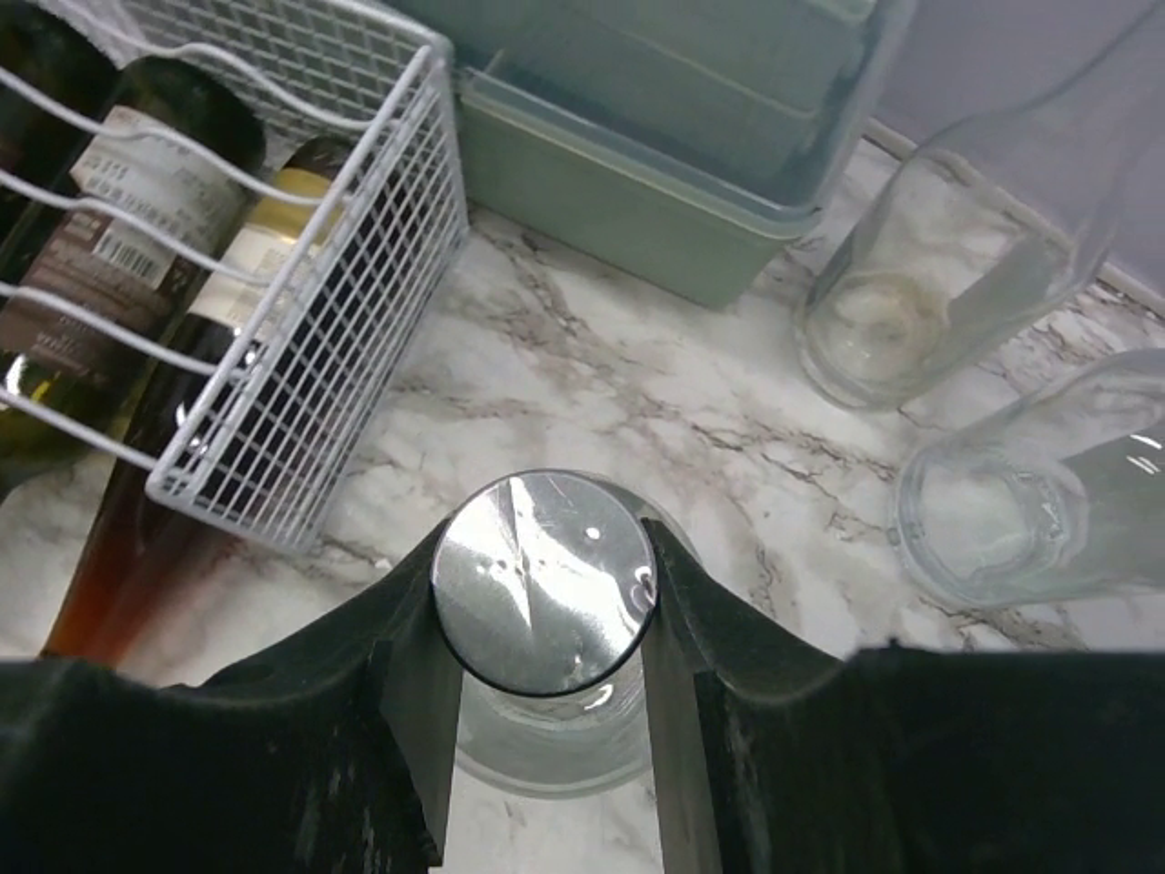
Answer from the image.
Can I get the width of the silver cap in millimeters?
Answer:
33
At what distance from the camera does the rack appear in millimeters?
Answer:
273
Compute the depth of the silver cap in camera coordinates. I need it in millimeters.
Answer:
109
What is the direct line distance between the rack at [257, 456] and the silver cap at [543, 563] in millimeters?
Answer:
203
